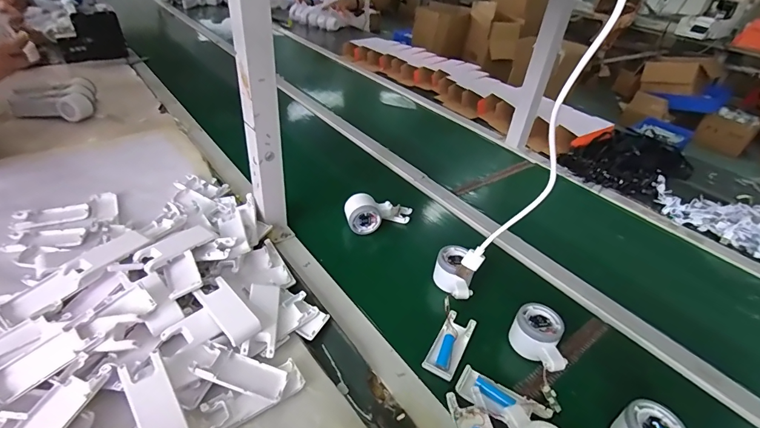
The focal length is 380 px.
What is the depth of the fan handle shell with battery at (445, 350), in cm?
51.1
